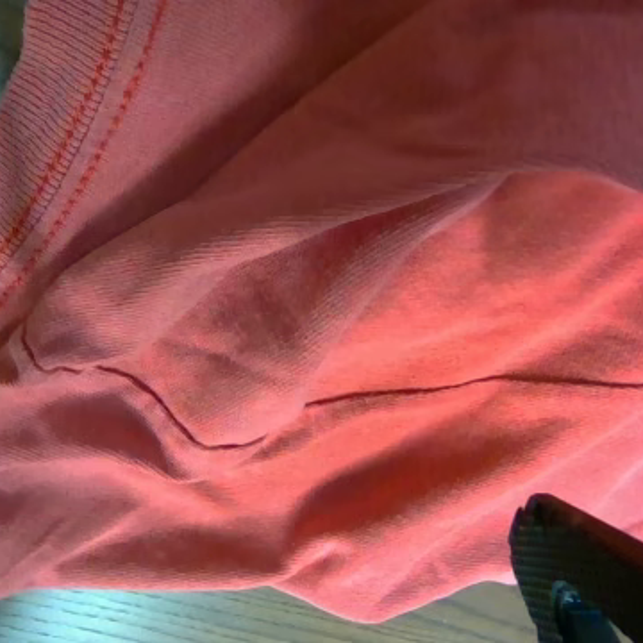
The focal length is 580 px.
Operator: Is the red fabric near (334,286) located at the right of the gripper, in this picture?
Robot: yes
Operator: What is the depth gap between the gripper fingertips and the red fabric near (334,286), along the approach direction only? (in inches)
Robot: approximately 1.9 in
